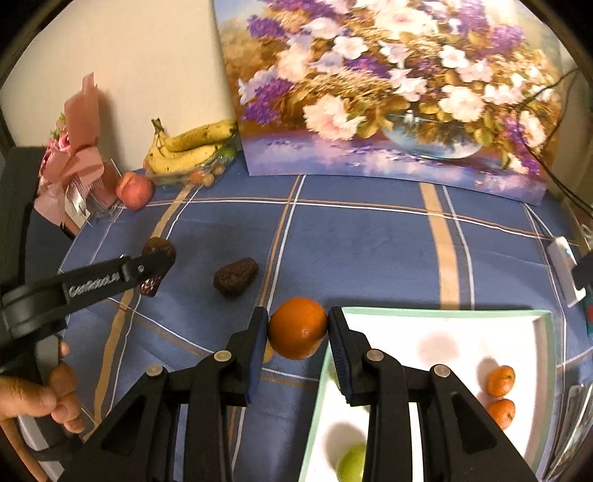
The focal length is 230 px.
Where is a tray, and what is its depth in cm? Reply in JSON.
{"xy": [472, 342], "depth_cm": 17.6}
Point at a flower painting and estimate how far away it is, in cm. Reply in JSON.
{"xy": [435, 91], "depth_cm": 20.7}
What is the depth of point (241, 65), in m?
0.242
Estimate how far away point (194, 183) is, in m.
0.401
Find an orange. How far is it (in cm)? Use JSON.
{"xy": [297, 327], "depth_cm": 10.2}
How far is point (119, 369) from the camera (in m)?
0.216
